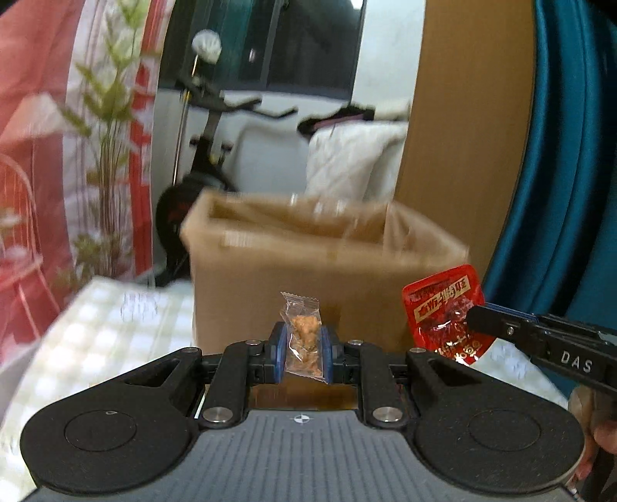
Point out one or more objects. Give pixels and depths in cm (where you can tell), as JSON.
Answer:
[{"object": "small clear packet", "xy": [303, 338]}, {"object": "cardboard box", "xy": [320, 247], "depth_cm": 22.6}]

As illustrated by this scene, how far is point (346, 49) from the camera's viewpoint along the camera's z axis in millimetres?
1081

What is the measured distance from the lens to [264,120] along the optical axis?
1.198 metres

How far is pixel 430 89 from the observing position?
0.596m

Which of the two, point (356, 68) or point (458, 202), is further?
point (356, 68)

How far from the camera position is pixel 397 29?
0.924m

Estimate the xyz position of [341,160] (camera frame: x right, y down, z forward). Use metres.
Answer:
(0.107, -0.284, 0.789)

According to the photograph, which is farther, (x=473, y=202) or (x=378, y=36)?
(x=378, y=36)

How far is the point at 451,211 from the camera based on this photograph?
662 mm

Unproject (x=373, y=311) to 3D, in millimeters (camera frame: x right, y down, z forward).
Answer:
(64, 49, 259)

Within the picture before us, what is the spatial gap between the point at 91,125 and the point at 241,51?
98.6 centimetres

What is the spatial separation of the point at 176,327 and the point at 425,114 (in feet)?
2.409

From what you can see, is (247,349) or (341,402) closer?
(247,349)

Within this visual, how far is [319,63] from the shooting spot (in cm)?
114.8

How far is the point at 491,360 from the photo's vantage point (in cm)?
46.8

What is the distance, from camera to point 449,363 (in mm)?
80

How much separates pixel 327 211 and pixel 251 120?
3.324ft

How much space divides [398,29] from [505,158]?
86.0 centimetres
